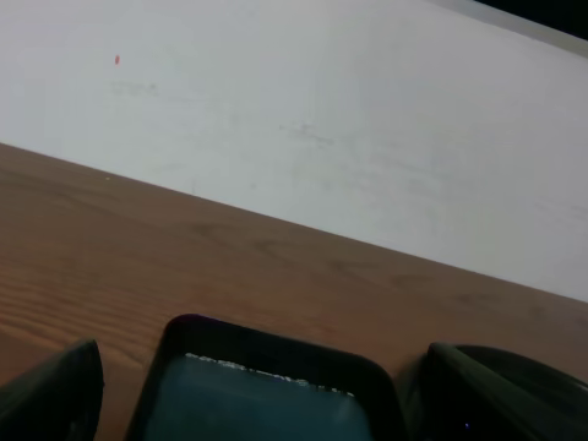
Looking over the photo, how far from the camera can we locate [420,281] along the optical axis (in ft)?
2.002

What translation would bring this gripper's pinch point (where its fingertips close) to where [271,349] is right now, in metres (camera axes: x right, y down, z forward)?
(-0.011, 0.071, 0.227)

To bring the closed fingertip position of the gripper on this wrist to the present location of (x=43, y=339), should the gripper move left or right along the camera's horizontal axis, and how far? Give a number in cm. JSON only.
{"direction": "left", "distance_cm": 18.6}

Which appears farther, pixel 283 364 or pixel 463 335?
pixel 463 335

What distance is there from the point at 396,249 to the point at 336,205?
0.453 ft

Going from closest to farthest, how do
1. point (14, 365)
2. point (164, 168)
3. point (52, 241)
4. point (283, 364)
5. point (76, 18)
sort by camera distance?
1. point (14, 365)
2. point (283, 364)
3. point (52, 241)
4. point (76, 18)
5. point (164, 168)

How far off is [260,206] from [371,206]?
0.175m

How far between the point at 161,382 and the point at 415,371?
0.790 feet

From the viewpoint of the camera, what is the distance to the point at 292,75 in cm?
52.8

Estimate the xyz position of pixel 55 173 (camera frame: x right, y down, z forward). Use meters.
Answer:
(-0.323, -0.064, 0.515)

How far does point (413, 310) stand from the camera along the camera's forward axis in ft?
1.720

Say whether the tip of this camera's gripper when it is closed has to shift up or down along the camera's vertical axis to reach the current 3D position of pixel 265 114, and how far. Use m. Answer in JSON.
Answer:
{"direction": "up", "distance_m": 0.180}

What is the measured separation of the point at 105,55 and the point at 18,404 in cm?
52.8

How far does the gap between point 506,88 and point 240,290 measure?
46.6 centimetres

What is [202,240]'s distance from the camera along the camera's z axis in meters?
0.499

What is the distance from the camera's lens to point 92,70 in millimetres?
495

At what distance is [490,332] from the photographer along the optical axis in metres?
0.541

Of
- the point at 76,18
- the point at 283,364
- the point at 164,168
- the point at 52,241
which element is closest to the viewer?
the point at 283,364

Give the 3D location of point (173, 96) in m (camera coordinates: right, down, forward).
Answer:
(-0.162, -0.166, 0.521)

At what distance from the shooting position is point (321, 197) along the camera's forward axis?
617 mm

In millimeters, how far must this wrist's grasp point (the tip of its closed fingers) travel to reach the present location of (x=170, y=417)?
219

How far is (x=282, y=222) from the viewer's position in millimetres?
628

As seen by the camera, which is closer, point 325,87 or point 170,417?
point 170,417

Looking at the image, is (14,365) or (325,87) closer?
(14,365)

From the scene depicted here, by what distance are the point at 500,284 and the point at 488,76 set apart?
347 millimetres

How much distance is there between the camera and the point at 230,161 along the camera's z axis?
22.51 inches

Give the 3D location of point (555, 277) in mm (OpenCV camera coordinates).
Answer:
(474, 104, 754)
